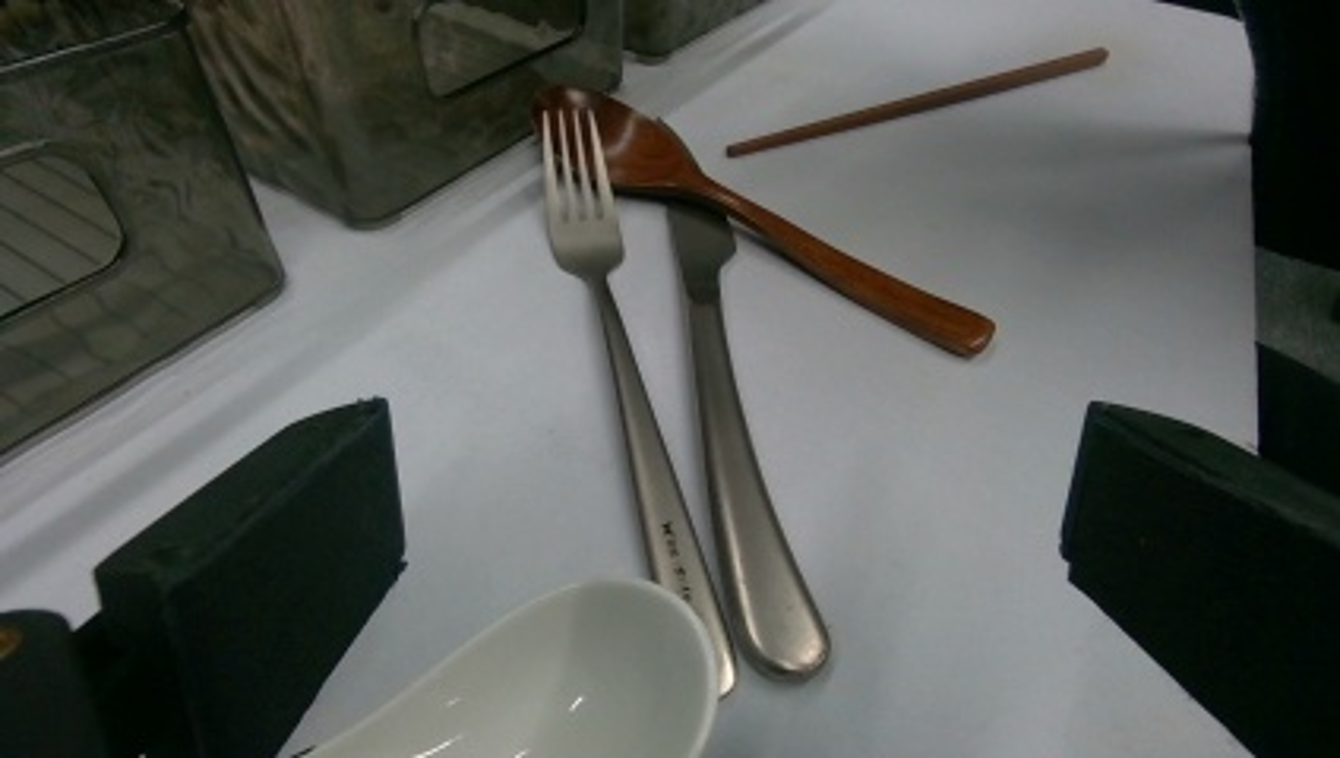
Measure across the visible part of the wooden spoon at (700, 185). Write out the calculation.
Actual size ≈ 17.9 cm
Edges: (534, 102), (992, 331)
Size in the image = √((992 - 534)² + (331 - 102)²) = 512 px
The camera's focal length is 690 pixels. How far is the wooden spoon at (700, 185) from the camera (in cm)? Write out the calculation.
Distance from the camera = focal length × actual size / size in the image = 690 × 17.9 / 512 = 24.1 cm
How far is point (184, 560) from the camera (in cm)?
5.3
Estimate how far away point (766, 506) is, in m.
0.162
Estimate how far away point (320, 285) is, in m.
0.208
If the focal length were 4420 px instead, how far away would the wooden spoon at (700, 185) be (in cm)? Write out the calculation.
Distance from the camera = focal length × actual size / size in the image = 4420 × 17.9 / 512 = 154.5 cm
